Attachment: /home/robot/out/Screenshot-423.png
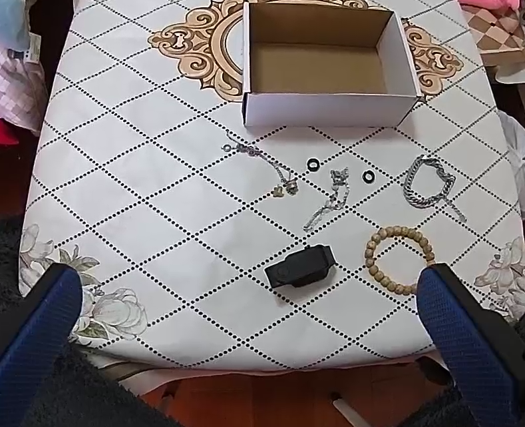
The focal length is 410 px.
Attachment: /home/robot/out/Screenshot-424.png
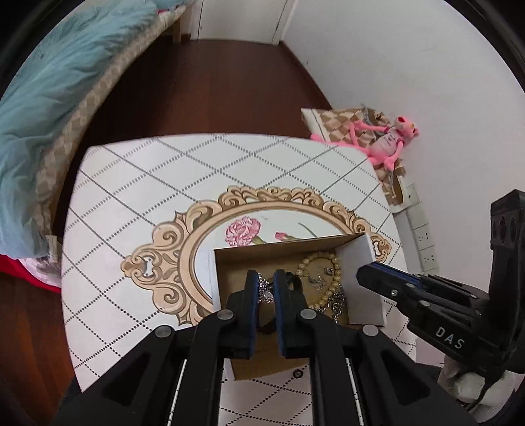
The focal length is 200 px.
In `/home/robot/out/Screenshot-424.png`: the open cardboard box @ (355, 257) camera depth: 23.5 cm
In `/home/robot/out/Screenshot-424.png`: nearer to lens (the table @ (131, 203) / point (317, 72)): the table @ (131, 203)
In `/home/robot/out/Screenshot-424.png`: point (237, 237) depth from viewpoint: 25.3 cm
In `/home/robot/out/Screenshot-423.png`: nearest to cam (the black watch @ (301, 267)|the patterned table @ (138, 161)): the black watch
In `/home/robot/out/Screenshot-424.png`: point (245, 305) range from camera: 8.7 cm
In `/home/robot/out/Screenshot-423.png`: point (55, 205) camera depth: 39.4 cm
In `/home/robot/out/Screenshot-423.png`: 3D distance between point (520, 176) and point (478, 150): 42.6 cm
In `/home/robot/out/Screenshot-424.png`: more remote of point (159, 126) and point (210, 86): point (210, 86)
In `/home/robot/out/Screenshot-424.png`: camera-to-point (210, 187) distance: 26.8 cm
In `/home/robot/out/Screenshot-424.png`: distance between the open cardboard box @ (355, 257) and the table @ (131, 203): 30.4 cm
